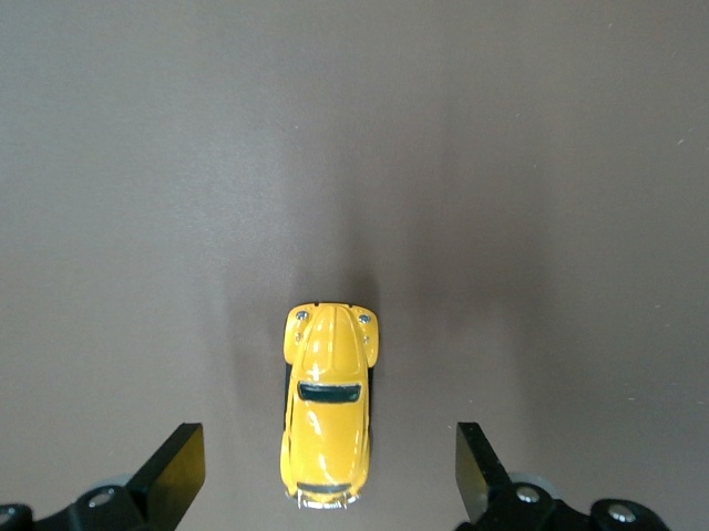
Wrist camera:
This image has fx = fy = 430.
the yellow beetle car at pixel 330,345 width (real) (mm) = 41
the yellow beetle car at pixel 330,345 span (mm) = 102
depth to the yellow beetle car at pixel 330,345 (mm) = 203
